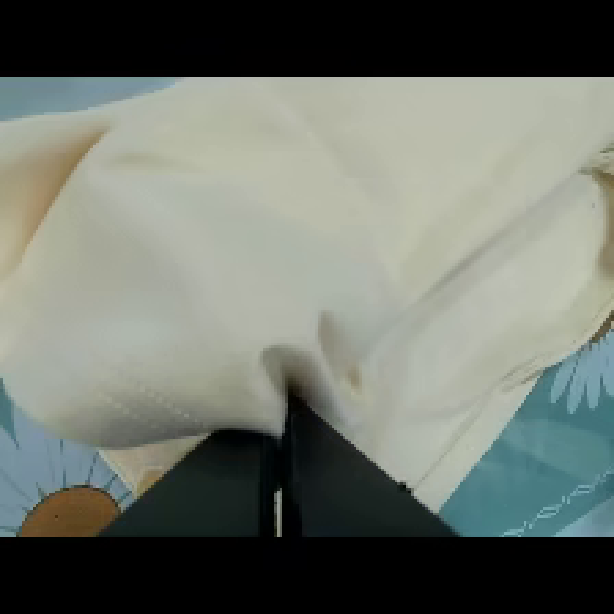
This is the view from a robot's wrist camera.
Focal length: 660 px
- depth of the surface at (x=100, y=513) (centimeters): 23.9
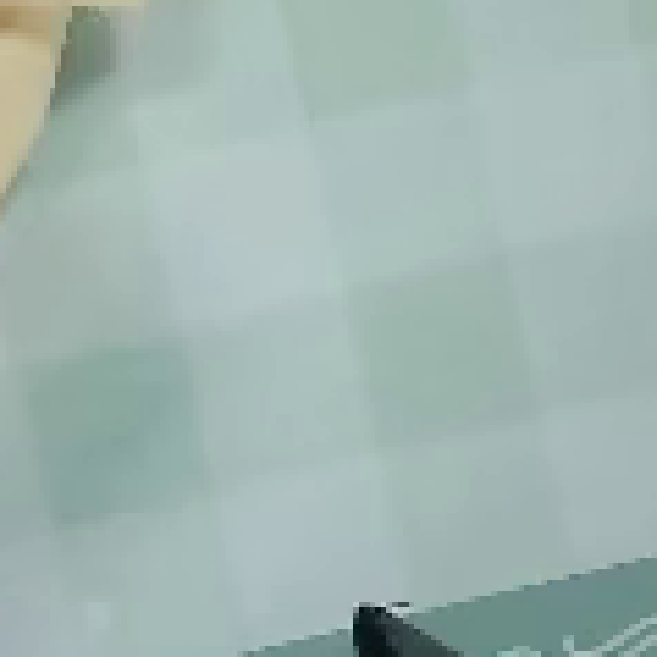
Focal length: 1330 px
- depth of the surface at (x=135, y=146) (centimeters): 30.6
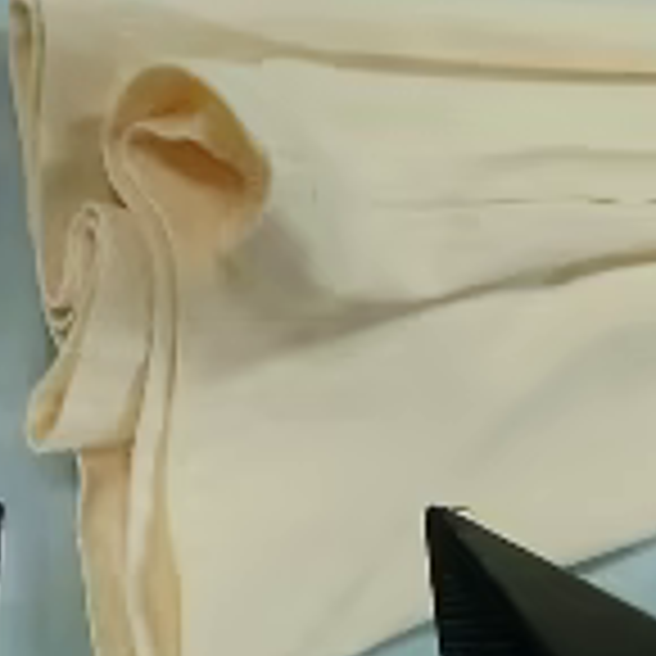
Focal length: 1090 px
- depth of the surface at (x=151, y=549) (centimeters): 24.0
